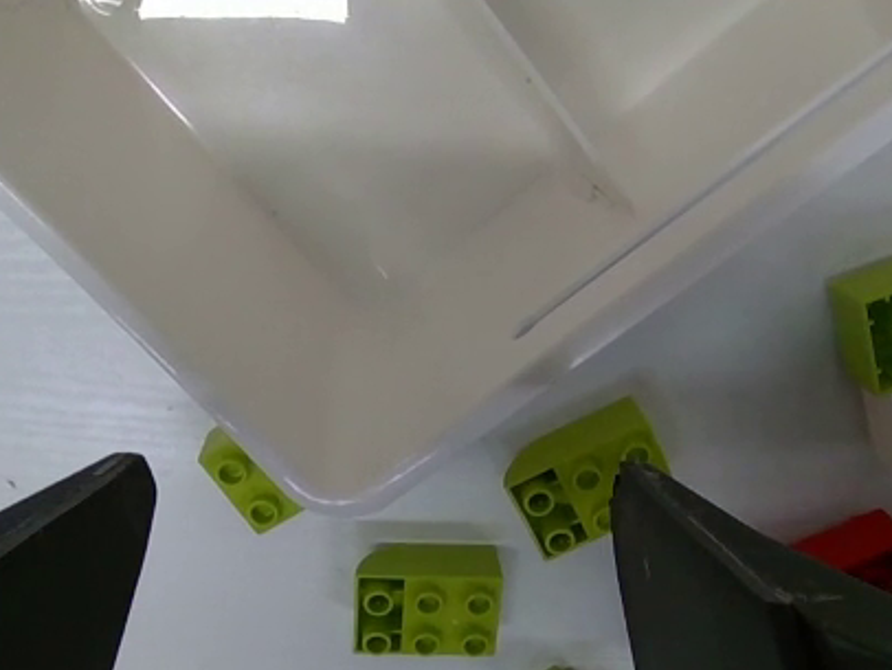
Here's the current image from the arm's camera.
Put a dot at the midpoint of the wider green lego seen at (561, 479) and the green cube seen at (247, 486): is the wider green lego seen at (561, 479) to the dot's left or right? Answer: Right.
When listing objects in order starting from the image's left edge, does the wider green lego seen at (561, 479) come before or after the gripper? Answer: After.
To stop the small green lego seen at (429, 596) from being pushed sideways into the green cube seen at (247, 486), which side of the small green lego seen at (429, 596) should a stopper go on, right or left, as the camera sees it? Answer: Left.
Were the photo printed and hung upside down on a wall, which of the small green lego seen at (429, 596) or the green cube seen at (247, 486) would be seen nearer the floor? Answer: The green cube.
